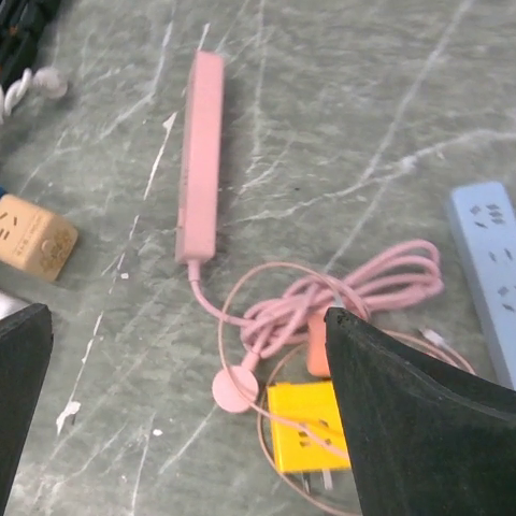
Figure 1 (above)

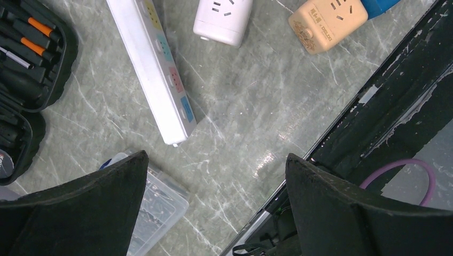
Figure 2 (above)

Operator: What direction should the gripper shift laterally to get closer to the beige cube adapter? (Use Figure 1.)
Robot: left
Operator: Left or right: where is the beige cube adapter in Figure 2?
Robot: right
